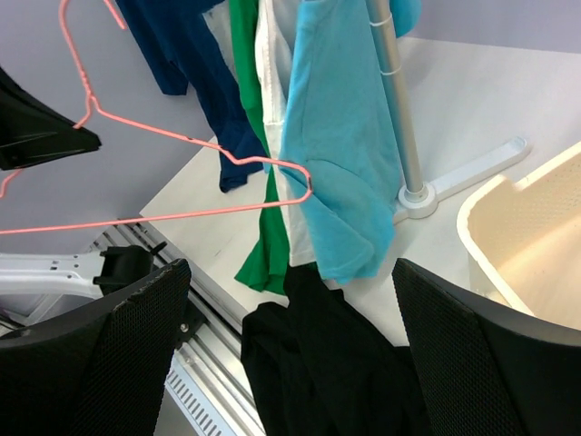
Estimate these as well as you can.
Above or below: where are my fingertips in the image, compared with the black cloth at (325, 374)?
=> Above.
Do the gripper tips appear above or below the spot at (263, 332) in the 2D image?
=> Above.
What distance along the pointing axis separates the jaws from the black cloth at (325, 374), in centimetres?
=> 5
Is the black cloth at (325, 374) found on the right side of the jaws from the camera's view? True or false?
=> True.
